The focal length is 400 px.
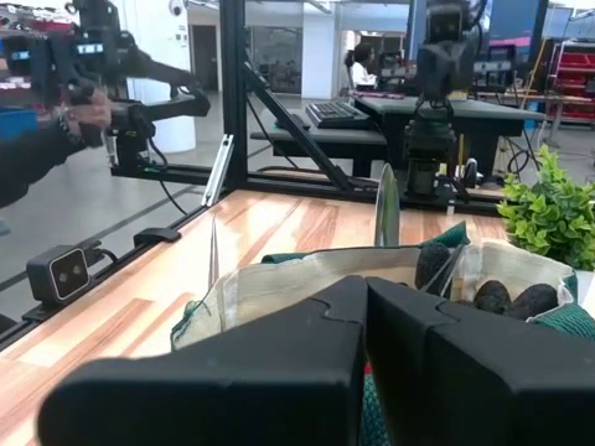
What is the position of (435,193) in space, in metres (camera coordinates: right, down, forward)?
(0.257, -0.054, 0.731)

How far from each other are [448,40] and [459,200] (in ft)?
0.970

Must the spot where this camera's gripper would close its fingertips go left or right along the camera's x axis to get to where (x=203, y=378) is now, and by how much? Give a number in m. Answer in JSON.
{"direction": "left", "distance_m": 0.027}

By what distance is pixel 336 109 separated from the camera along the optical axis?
4.428 feet

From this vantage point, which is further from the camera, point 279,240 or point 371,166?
point 371,166

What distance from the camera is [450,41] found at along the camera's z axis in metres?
0.545

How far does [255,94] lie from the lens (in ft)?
2.460

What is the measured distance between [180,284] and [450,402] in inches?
17.88

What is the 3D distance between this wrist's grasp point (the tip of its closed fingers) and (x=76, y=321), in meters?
0.383

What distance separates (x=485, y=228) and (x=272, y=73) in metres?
4.256

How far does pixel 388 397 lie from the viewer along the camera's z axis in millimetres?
75

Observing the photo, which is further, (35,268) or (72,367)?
(35,268)

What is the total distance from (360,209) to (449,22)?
12.94 inches

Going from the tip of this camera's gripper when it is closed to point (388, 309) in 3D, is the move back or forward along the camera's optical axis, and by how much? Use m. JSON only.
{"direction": "back", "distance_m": 0.031}

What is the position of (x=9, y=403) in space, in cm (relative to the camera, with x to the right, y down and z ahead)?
(-21.1, 13.3, 31.0)

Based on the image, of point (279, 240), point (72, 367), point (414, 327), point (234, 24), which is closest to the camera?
point (414, 327)

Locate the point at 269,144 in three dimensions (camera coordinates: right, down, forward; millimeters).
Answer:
(-65, -188, 975)

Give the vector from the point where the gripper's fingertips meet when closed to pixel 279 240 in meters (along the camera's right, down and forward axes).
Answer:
(-0.044, 0.007, 0.484)

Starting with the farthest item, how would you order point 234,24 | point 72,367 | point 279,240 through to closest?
point 234,24 → point 279,240 → point 72,367

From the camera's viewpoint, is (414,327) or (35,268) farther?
(35,268)

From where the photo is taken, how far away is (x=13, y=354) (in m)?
0.359

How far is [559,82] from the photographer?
14.609ft

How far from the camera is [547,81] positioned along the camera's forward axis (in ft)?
14.687

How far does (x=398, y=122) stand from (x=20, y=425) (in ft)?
3.172

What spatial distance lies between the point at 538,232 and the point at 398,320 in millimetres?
358

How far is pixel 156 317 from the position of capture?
41.1cm

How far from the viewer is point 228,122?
0.779 m
